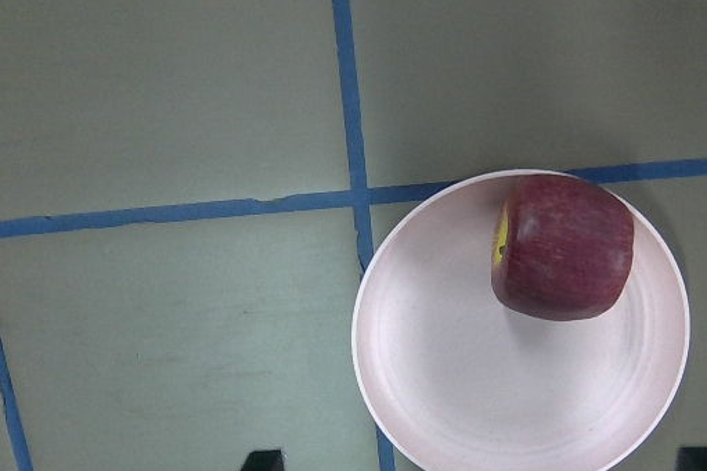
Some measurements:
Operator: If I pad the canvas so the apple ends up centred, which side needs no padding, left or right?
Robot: left
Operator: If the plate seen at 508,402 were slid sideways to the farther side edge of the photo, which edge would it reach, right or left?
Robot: left
